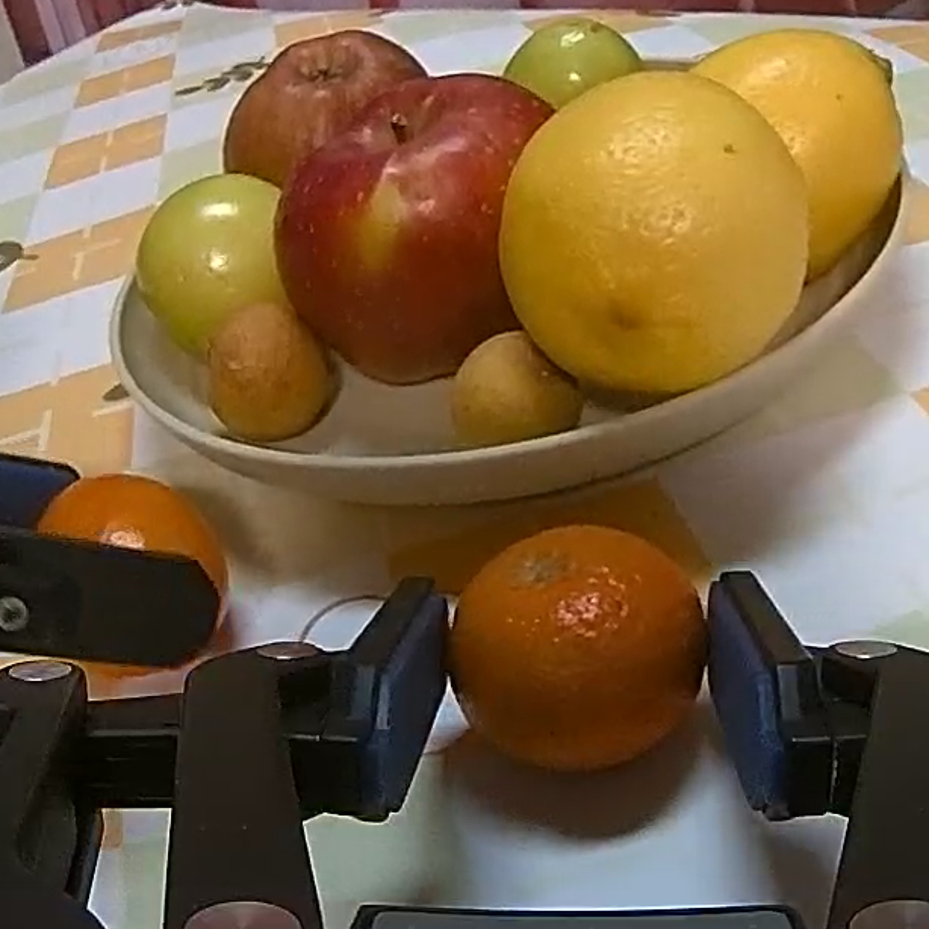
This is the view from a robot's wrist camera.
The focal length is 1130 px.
* **the fruit at pixel [658, 201] width:** 5.2 centimeters.
* **depth of the fruit at pixel [658, 201]:** 17.9 centimeters.
